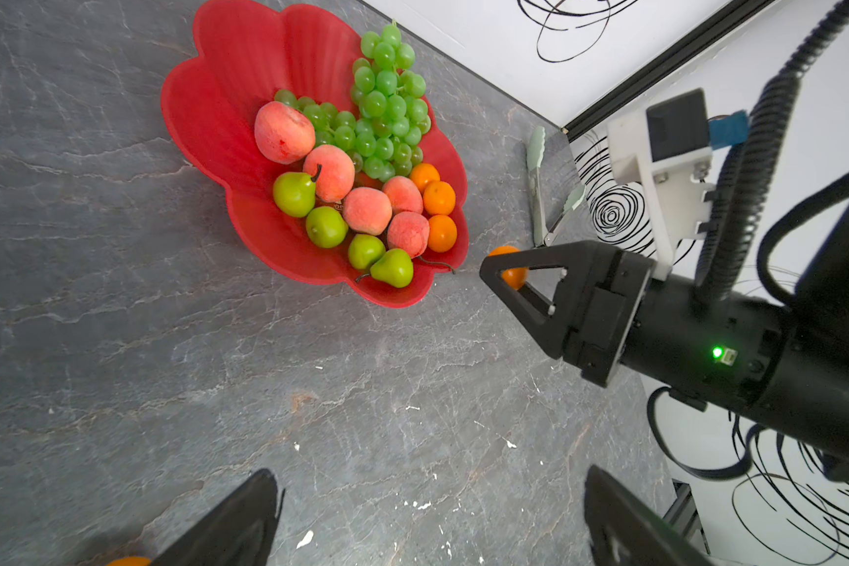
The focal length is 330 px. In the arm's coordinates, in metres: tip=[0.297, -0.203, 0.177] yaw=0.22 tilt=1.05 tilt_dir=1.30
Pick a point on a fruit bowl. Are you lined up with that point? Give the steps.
Fruit bowl: at (266, 50)
Spot straight below the gripper: (266, 460)
Offset right in the image ≈ -0.059 m
Offset up in the image ≈ 0.280 m
Image right, in the arm's axes = (cos(yaw), sin(yaw)) = (cos(0.22), sin(0.22)) = (0.976, 0.218)
Image up, in the arm's axes = (-sin(yaw), cos(yaw)) = (-0.218, 0.976)
Move = offset right × image right + offset up × image up = -0.059 × (0.976, 0.218) + 0.280 × (-0.218, 0.976) = (-0.119, 0.260) m
Goal = tip + move = (0.297, -0.203) + (-0.119, 0.260) = (0.178, 0.057) m
Distance to move = √((-0.119)² + 0.260²) = 0.286 m
Lined up (within 0.02 m)? 0.286 ≥ 0.02, so no
